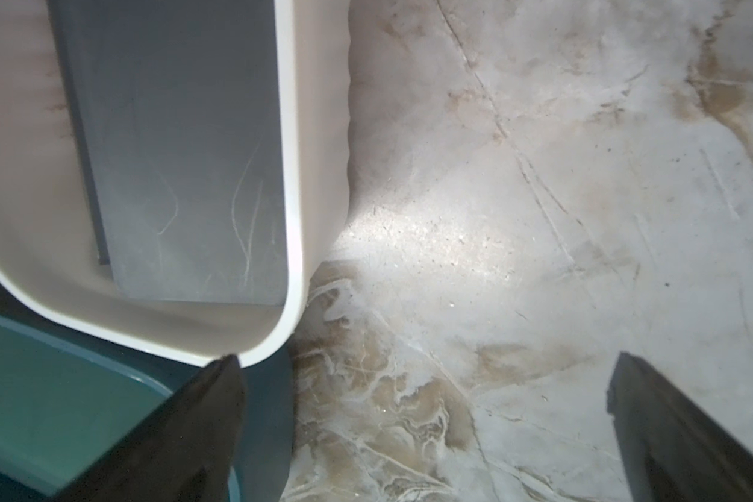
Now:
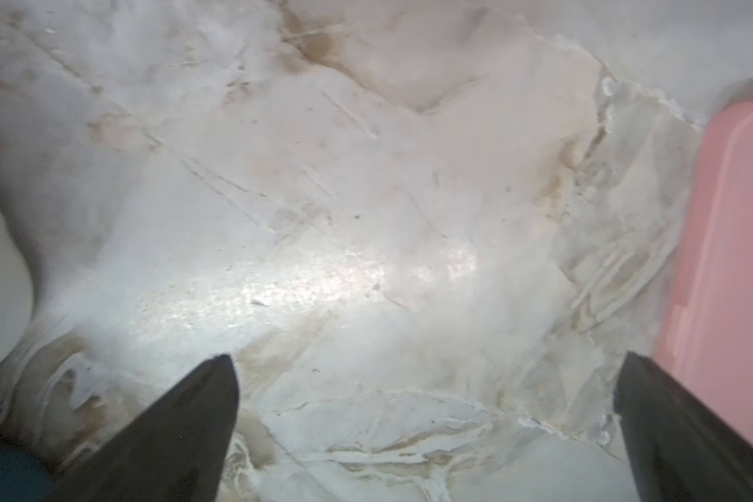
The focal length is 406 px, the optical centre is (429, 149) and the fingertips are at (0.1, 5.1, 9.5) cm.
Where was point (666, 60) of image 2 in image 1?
out of view
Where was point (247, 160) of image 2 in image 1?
[581, 183]
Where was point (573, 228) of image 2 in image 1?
out of view
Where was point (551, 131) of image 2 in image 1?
out of view
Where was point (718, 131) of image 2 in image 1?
out of view
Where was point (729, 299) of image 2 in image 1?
out of view
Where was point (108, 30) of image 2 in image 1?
[509, 12]
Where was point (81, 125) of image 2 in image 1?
[442, 92]
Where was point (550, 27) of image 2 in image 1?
out of view
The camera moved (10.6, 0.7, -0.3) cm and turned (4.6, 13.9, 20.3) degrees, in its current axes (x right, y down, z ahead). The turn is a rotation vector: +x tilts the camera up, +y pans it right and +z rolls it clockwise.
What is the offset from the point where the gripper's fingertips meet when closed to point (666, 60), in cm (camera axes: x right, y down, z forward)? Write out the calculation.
Match in image 1: out of view, so can't triangulate
Estimated depth ≈ 18.8 cm
Right of the camera ≈ 11.0 cm
Down from the camera ≈ -3.8 cm
Offset = (right, down, depth) − fingertips = (11.0, -3.8, 18.8) − (0.1, 5.1, 9.5) = (10.9, -8.9, 9.3) cm
Between the fingers? no
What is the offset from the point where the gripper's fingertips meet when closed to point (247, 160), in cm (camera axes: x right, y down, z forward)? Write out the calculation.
Match in image 1: (581, 183)
Lens distortion: small
With the camera's turn undone = (581, 183) rotated by (-4.6, -13.9, -20.3) degrees = (486, 177)
Shift in x = 486 − 247 = 239 px
Pixels from centre = 486 − 429 = 57 px
Depth = (focal length × move right − pixels from centre × move ahead) ÷ shift = (406 × 10.6 − 57 × (-0.3)) ÷ 239 = (4303.6 − (-17.1)) ÷ 239 = 4320.7 ÷ 239 = 18.1 cm
Right of the camera = (x − centre x) × depth ÷ focal length = (247 − 429) × 18.1 ÷ 406 = -8.1 cm
Down from the camera = (y − centre y) × depth ÷ focal length = (160 − 149) × 18.1 ÷ 406 = 0.5 cm
Offset = (right, down, depth) − fingertips = (-8.1, 0.5, 18.1) − (0.1, 5.1, 9.5) = (-8.2, -4.6, 8.6) cm
Between the fingers? no
